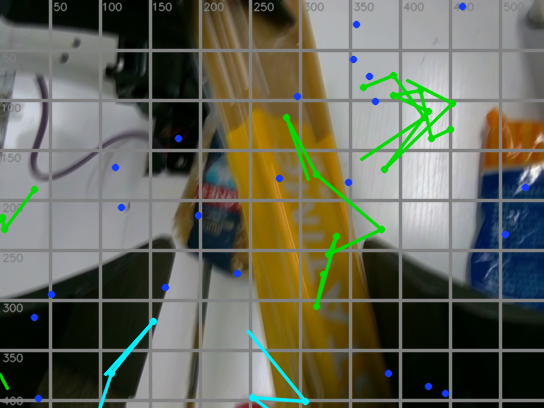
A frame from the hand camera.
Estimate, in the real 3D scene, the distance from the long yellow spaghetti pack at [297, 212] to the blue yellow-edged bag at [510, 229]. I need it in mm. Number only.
269
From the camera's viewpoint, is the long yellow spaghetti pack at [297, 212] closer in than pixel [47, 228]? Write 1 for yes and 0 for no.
1
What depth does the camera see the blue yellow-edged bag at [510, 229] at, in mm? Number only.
299
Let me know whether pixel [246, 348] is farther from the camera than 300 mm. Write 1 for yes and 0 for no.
1
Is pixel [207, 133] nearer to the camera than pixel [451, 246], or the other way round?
pixel [451, 246]
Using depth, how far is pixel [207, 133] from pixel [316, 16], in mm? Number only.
213
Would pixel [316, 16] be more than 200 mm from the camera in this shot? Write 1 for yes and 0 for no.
1
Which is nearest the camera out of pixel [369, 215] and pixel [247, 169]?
pixel [247, 169]
